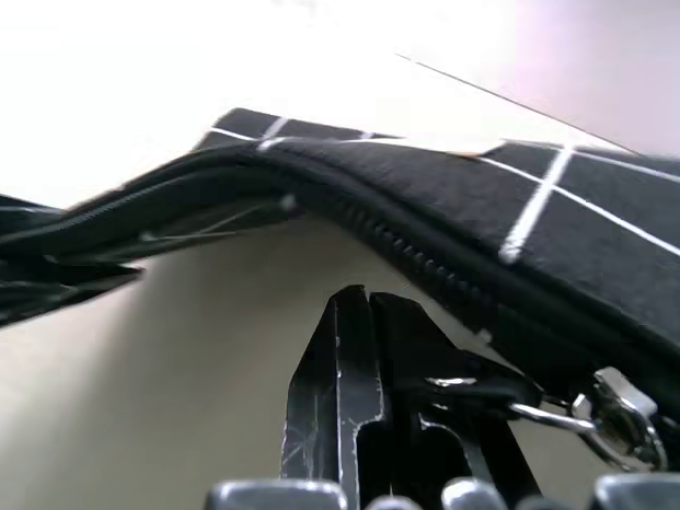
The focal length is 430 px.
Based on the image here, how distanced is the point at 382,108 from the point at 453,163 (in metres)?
0.12

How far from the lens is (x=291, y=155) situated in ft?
0.26

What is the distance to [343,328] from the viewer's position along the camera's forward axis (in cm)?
7.4

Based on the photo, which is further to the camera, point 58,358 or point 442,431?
point 58,358

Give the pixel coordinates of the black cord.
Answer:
(460,392)

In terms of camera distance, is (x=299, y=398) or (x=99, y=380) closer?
(x=299, y=398)

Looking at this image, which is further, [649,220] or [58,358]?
[58,358]

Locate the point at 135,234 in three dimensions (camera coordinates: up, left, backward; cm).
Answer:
(0.5, 4.9, -10.1)

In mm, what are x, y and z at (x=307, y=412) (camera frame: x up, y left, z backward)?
(-22, 5, -61)

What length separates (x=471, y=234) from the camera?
64 millimetres

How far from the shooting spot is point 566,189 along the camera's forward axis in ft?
0.24

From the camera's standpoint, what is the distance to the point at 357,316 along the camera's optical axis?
0.253 feet

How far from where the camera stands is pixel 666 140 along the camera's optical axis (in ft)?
0.50

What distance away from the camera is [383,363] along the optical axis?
0.223 feet

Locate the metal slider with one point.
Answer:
[613, 418]

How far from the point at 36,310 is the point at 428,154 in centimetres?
11.6

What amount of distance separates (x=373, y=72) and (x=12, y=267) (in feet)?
0.52

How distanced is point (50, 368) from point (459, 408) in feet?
0.55

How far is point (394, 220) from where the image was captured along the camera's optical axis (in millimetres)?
68
